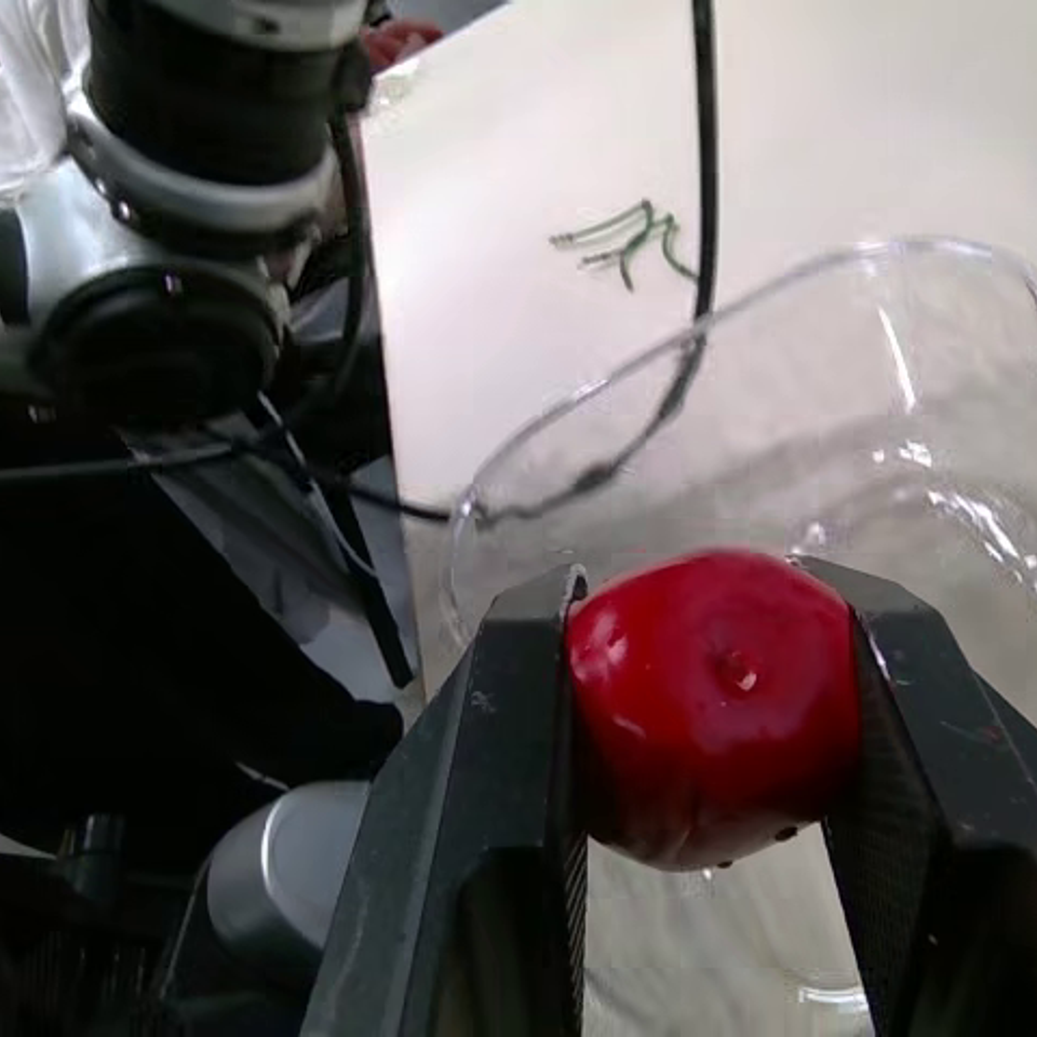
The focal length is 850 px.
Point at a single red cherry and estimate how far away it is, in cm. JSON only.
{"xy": [718, 703], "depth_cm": 7.0}
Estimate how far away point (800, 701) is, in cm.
7.1
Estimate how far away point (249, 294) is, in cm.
23.9
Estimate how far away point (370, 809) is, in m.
0.06
